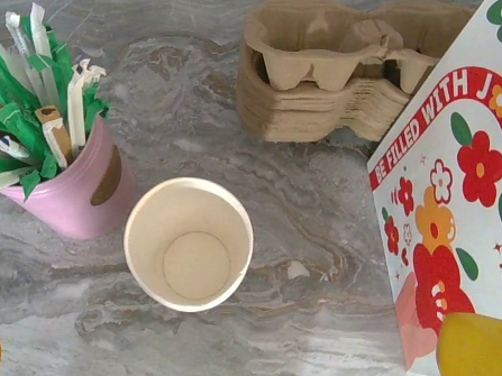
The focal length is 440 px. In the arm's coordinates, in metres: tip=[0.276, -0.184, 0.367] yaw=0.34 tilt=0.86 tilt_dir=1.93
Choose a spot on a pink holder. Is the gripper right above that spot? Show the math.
Pink holder: pixel (69, 192)
Going straight down, the gripper lands at: (225, 363)
Gap right in the image ≈ -0.121 m
Gap up in the image ≈ 0.123 m
Image right, in the arm's axes = (cos(yaw), sin(yaw)) = (cos(0.34), sin(0.34)) = (0.943, 0.333)
Image up, in the arm's axes = (-sin(yaw), cos(yaw)) = (-0.333, 0.943)
Move = gap right × image right + gap up × image up = -0.121 × (0.943, 0.333) + 0.123 × (-0.333, 0.943) = (-0.155, 0.076) m
Target = tip + move = (0.276, -0.184) + (-0.155, 0.076) = (0.121, -0.108) m
Distance to move = √((-0.155)² + 0.076²) = 0.173 m
Lined up (within 0.02 m)? 0.173 ≥ 0.02, so no
